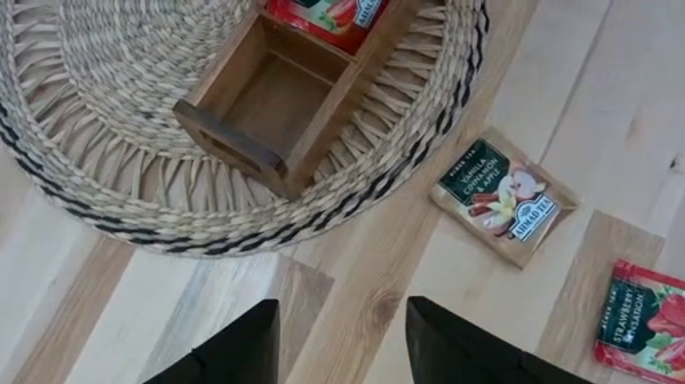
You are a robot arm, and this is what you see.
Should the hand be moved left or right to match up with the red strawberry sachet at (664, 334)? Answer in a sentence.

To center on the red strawberry sachet at (664, 334), the arm must translate right.

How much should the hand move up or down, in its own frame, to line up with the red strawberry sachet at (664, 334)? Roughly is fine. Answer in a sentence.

The up/down offset of the red strawberry sachet at (664, 334) from the tool axis, in the tool frame, is 8 cm down.

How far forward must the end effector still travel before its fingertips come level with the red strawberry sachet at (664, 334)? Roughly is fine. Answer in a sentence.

Projected onto the approach axis, the distance from the fingertips to the red strawberry sachet at (664, 334) comes to 13 cm.

